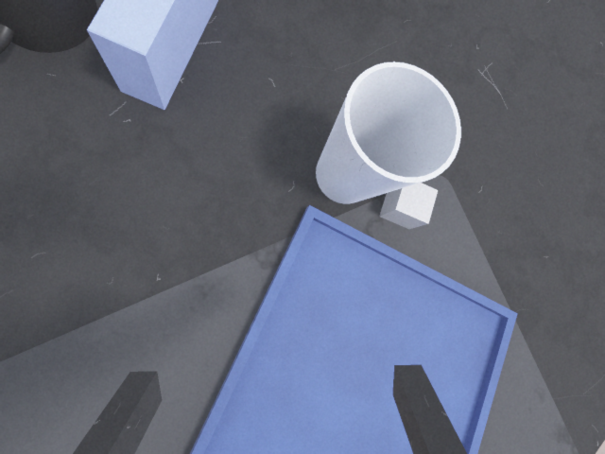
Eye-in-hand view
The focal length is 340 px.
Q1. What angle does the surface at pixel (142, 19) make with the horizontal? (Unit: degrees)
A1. 0 deg

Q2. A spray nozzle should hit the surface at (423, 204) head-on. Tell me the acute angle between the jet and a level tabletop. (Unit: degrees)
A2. 90 deg

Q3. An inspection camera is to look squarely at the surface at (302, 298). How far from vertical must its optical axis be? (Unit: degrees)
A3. 0 deg

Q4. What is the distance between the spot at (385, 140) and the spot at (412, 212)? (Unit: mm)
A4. 62 mm

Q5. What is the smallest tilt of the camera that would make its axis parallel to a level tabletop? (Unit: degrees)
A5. 75 deg

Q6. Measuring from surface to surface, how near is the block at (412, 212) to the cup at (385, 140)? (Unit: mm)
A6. 13 mm

